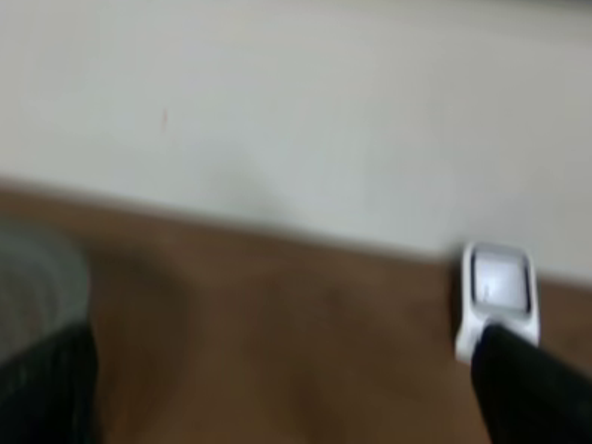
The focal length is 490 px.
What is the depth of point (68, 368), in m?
0.084
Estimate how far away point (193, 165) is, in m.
0.686
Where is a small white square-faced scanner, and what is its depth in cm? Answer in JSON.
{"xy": [498, 278], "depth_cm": 59.8}
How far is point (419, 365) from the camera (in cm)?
59.0
